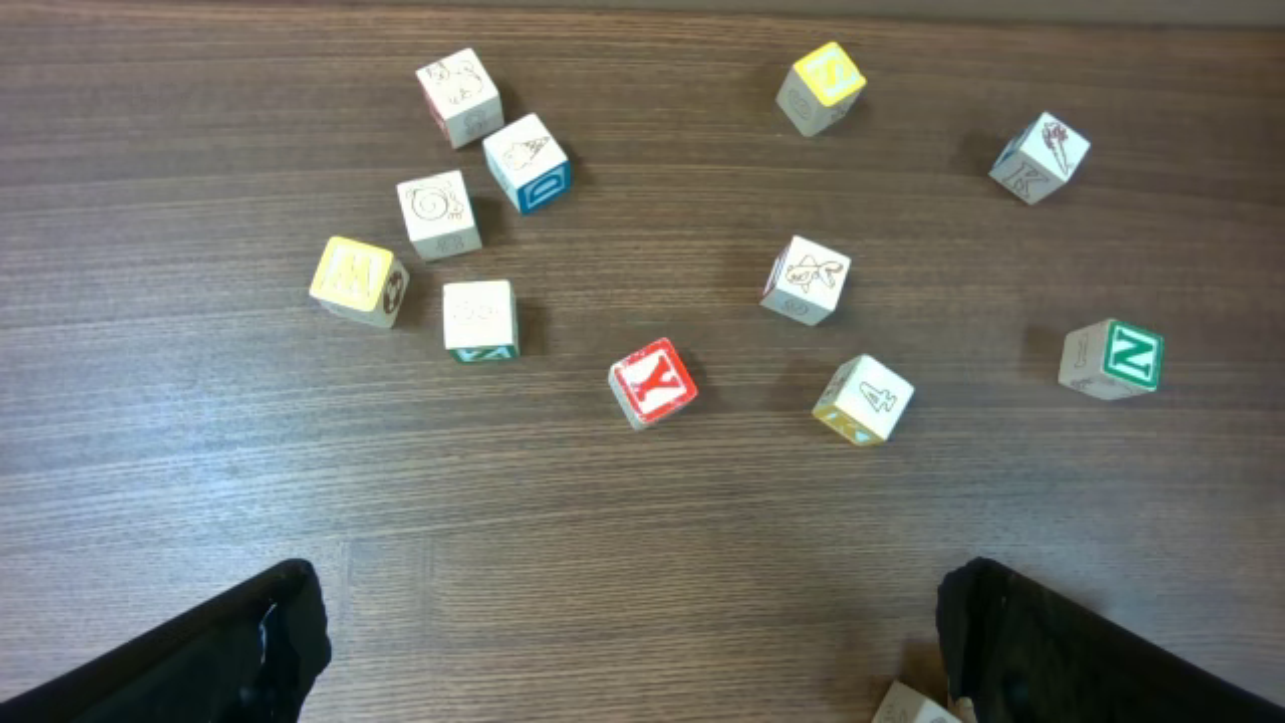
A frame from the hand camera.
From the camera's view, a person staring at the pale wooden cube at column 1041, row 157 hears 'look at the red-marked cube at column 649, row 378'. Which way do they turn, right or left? left
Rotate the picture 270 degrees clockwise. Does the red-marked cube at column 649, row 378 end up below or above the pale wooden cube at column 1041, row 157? below
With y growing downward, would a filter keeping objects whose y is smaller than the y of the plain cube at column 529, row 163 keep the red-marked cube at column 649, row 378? no
